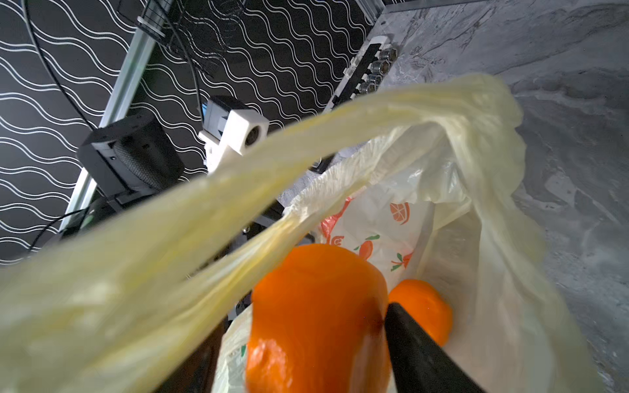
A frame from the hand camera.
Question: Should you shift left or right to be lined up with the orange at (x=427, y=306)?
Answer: The orange at (x=427, y=306)? right.

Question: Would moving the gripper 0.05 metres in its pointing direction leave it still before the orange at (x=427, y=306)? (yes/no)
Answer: yes

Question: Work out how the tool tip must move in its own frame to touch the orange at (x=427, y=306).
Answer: Move 0.129 metres to the right, 0.118 metres down and 0.097 metres forward.

